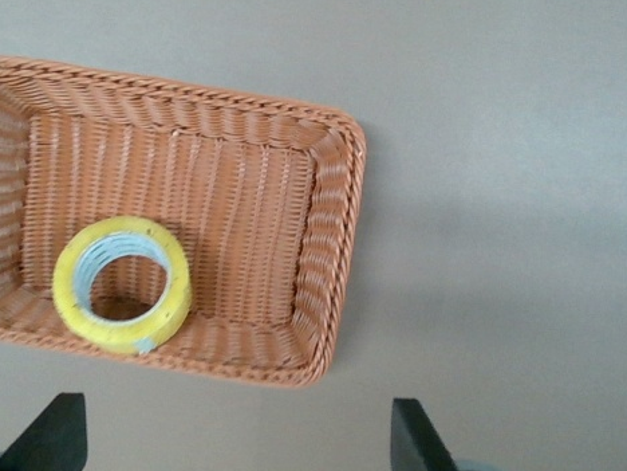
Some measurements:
The camera sees the basket at column 255, row 184 at a depth of 49 cm.
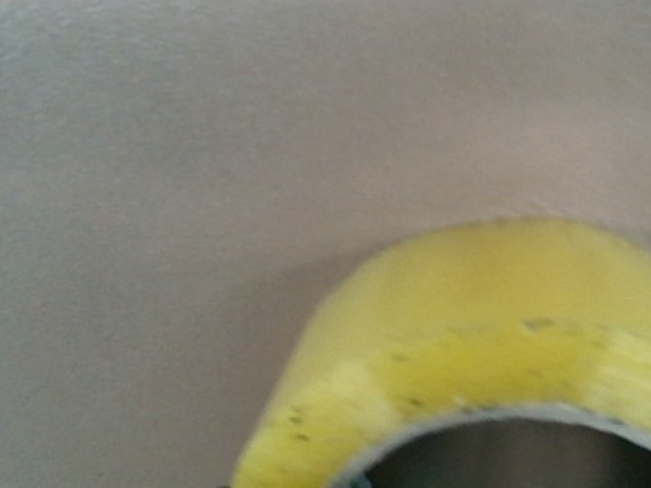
The camera sees pixel column 109, row 262 at a depth of 17 cm.
